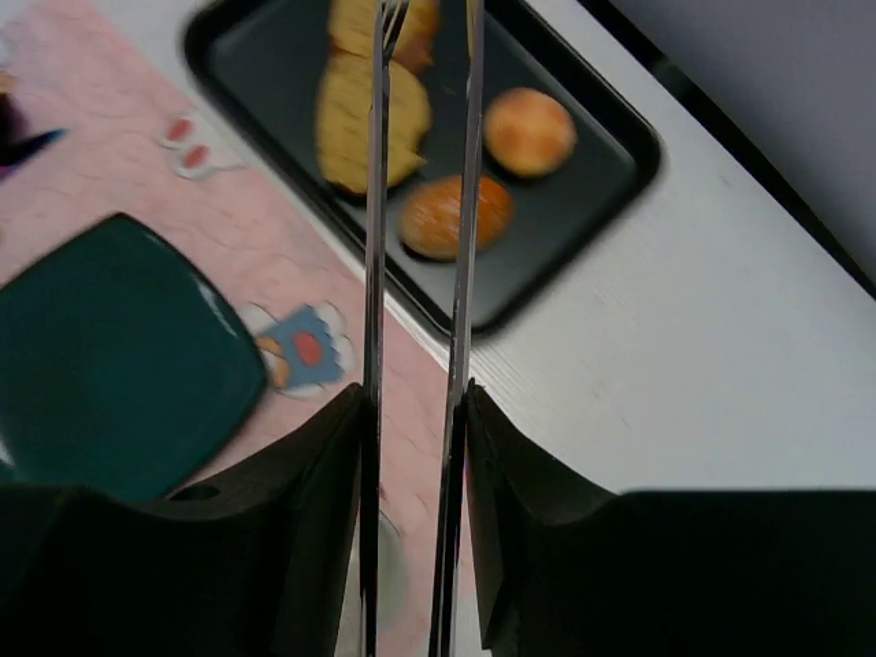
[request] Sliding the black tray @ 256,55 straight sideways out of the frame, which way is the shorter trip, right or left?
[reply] left
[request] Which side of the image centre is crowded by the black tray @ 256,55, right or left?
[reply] left
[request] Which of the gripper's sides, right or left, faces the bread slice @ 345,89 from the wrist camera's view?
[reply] left
